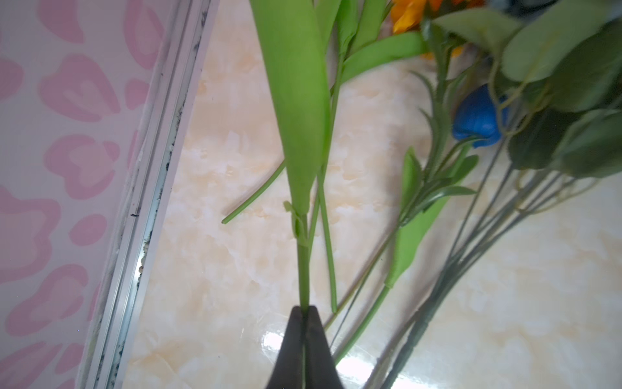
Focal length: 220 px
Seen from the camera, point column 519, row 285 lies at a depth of 18.2 centimetres.
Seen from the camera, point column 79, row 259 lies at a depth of 23.1 centimetres.
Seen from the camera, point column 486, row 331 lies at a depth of 18.5 centimetres.
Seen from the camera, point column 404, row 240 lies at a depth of 17.5 centimetres.
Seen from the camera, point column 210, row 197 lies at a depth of 20.5 centimetres.
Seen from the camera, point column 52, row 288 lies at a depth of 21.3 centimetres.
